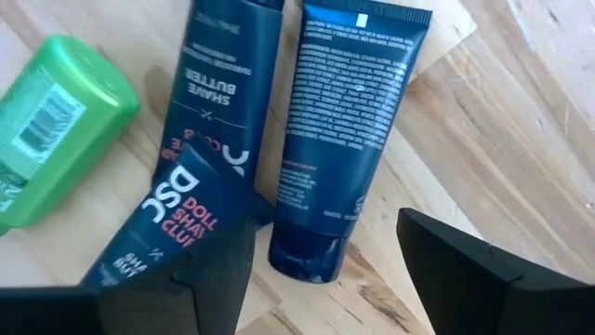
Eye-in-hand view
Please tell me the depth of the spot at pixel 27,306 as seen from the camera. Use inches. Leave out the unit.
1.3
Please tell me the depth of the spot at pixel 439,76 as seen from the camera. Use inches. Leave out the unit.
4.5
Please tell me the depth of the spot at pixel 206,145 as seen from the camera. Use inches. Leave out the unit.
4.6
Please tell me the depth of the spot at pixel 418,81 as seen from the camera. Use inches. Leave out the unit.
4.5
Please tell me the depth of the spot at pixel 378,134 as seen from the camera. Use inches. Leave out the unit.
4.2
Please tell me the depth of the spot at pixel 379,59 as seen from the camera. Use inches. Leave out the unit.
4.1
